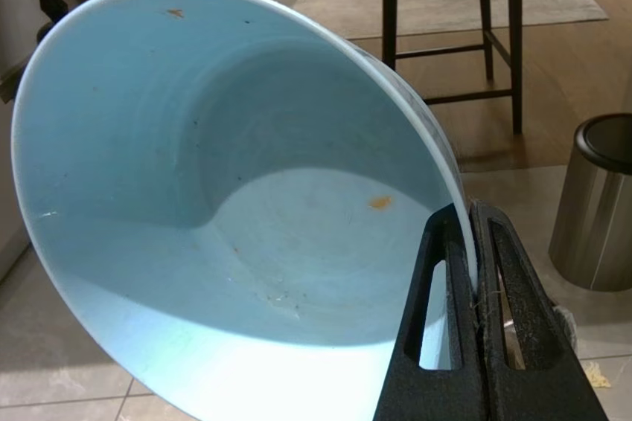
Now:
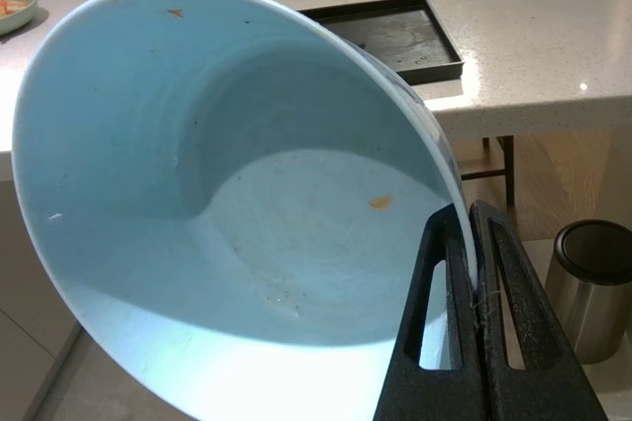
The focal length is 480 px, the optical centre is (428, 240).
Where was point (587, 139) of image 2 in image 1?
[602, 73]
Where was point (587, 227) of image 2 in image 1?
[614, 120]
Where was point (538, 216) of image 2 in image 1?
[549, 145]
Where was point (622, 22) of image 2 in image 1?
out of view
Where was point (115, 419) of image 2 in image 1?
[46, 351]
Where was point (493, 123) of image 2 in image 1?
out of view
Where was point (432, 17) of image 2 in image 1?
out of view
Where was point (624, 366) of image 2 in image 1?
out of view
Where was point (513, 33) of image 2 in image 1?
out of view
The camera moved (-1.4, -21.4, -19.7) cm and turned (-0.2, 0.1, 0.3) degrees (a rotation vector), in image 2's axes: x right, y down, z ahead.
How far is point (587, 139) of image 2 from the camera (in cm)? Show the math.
Same point in image 1: (602, 73)
Lens distortion: small
Without the rotation = (602, 73) rotated by (0.2, -0.1, -0.3) degrees = (600, 70)
Shift in y = 70 − 139 = -69 px
Pixels from centre = 70 − 240 = -170 px
Depth = (focal length × move down − pixels from centre × move ahead) / shift = (480 × (-21.4) − (-170) × (-19.7)) / (-69) = (-10272 − 3349) / (-69) = -13621 / (-69) = 197.4 cm
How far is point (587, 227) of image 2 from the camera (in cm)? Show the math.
Same point in image 1: (614, 120)
Lens distortion: small
Without the rotation = (614, 120) rotated by (0.2, -0.1, -0.3) degrees = (613, 117)
Shift in y = 117 − 227 = -110 px
Pixels from centre = 117 − 240 = -123 px
Depth = (focal length × move down − pixels from centre × move ahead) / shift = (480 × (-21.4) − (-123) × (-19.7)) / (-110) = (-10272 − 2423.1) / (-110) = -12695.1 / (-110) = 115.4 cm
